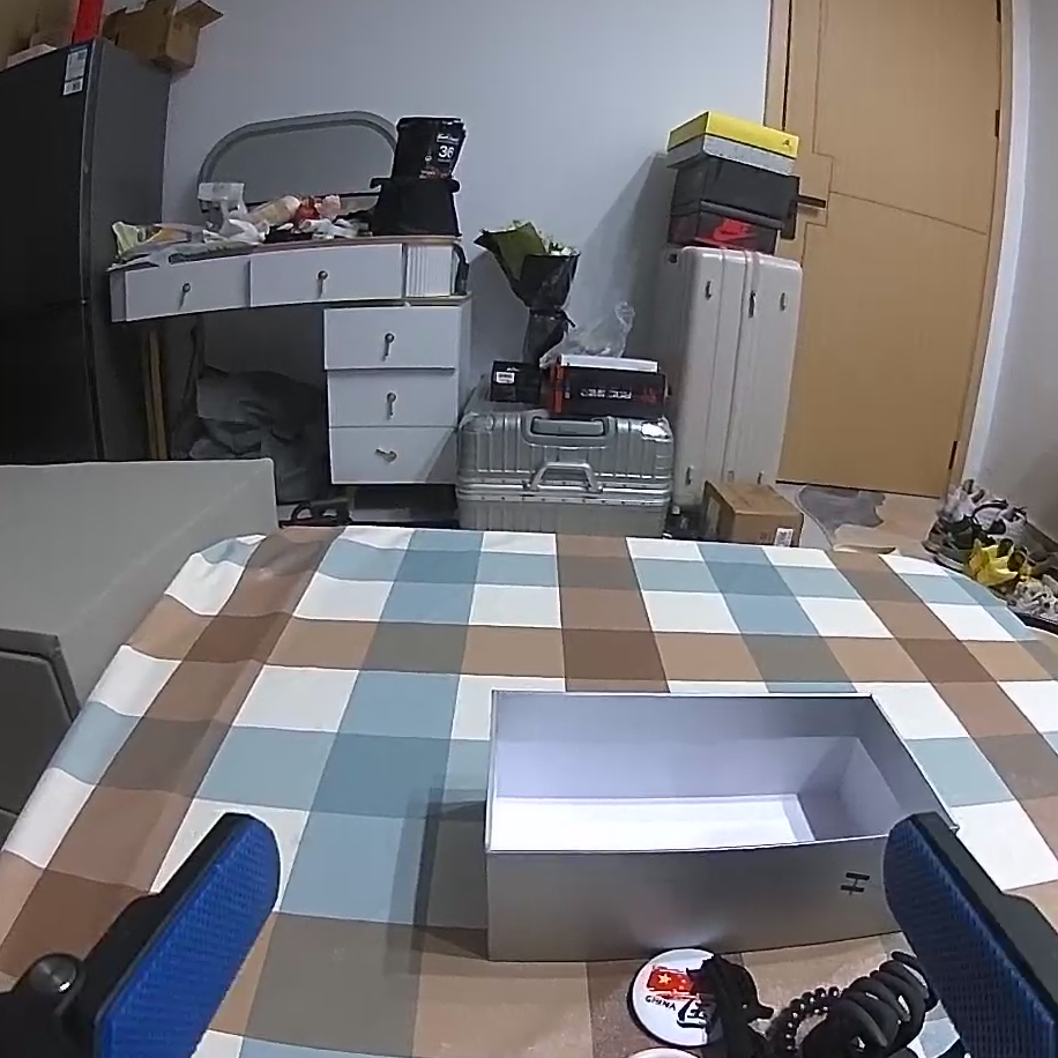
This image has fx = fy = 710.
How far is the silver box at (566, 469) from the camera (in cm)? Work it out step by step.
Actual size ≈ 46.9 cm
Edge pixels: (457, 464), (672, 474)
Apparent size = √((672 − 457)² + (474 − 464)²) = 215 px
Depth = focal length × actual size ÷ apparent size = 710 × 46.9 ÷ 215 = 154.9 cm
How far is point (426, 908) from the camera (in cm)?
27.2
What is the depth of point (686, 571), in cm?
58.8
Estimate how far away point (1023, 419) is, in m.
2.000
